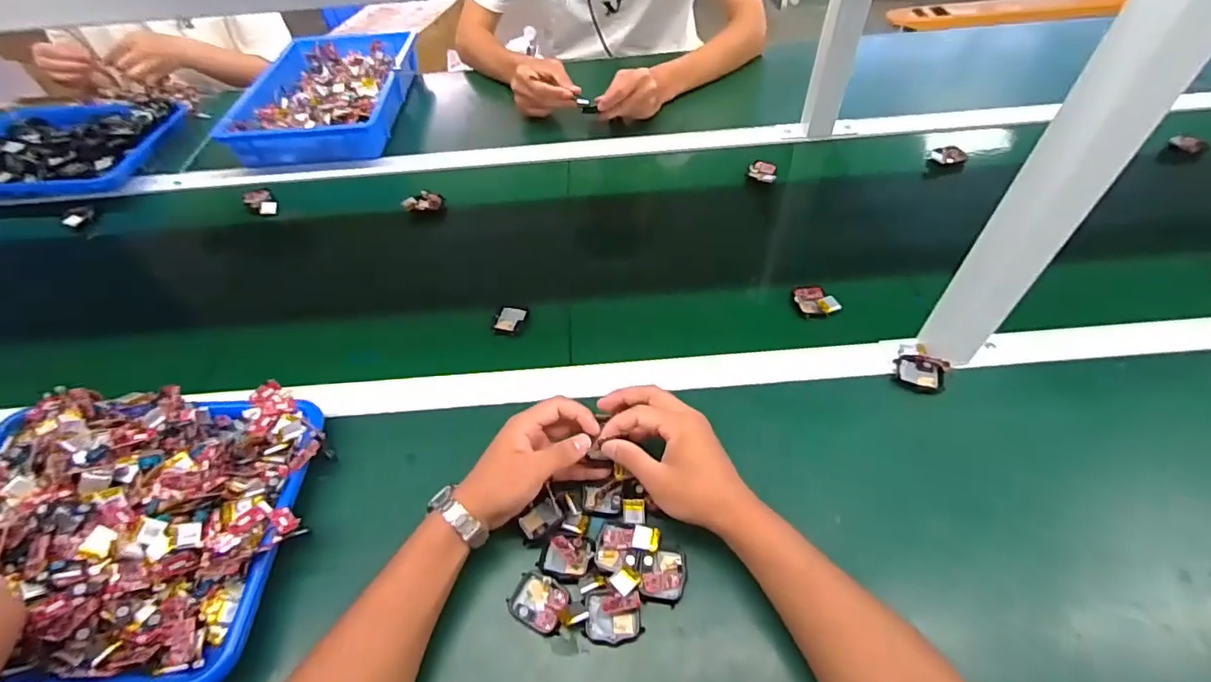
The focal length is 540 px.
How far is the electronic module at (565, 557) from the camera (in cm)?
46.1
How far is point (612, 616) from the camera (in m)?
0.418
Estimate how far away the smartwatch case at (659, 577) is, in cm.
45.6
